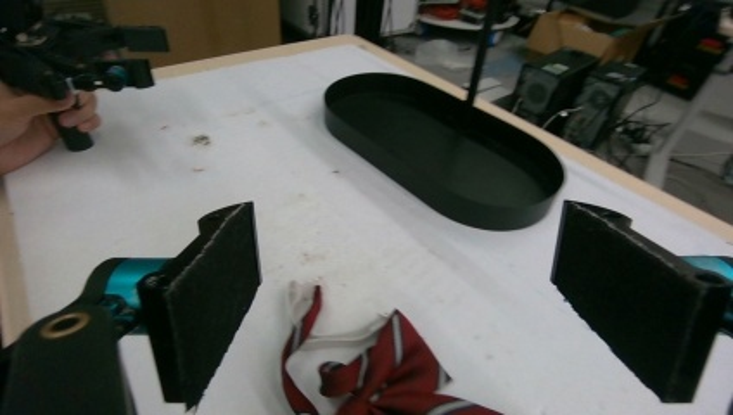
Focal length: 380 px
Question: Estimate the camera's range to point (267, 30). Give it in centimetres.
Answer: ~188.4 cm

Question: Depth estimate for point (438, 25), please. Give it in centimetres.
Answer: ~279.9 cm

Question: Estimate how far point (225, 192) lies from point (652, 211) in the physical scene. Give it in centimetres.
Answer: ~42.2 cm

Question: Out of point (289, 163) and point (350, 225), which is closer in?
Answer: Point (350, 225)

Question: What's the camera's distance to point (652, 211) in centimetres?
Answer: ~37.8 cm

Question: Depth reading at point (668, 261) in centimetres?
Answer: ~6.8 cm

Question: how far between point (350, 225) and point (668, 261)
Give it in centimetres.
Answer: ~27.1 cm

